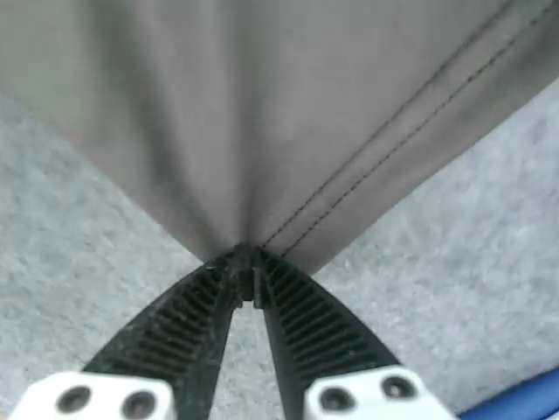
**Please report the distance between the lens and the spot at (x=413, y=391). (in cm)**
7.6 cm

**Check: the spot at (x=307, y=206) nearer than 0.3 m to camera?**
Yes

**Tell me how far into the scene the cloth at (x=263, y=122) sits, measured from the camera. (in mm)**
130 mm

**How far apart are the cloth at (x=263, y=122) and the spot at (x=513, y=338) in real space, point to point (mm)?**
146 mm

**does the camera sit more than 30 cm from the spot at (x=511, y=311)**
No

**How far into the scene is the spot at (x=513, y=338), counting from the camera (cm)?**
17.5 cm

